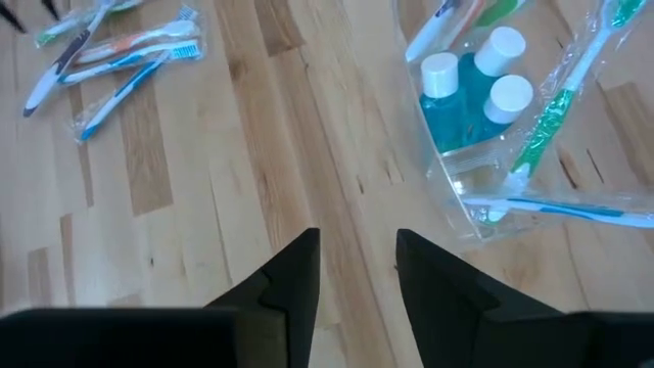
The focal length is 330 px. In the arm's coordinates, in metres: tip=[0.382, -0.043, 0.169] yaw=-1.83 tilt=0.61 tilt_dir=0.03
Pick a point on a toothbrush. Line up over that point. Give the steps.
Toothbrush: at (53, 73)
Going straight down, the gripper lands at: (379, 252)
Offset right in the image ≈ -0.353 m
Offset up in the image ≈ 0.194 m
Image right, in the arm's axes = (cos(yaw), sin(yaw)) = (cos(-1.83), sin(-1.83)) = (-0.256, -0.967)
Image up, in the arm's axes = (-sin(yaw), cos(yaw)) = (0.967, -0.256)
Move = offset right · image right + offset up · image up = -0.353 · (-0.256, -0.967) + 0.194 · (0.967, -0.256) = (0.278, 0.292) m
Goal = tip + move = (0.382, -0.043) + (0.278, 0.292) = (0.660, 0.249) m
Distance to move = √(0.278² + 0.292²) = 0.403 m
Lined up before the move (within 0.02 m)? 0.403 ≥ 0.02, so no
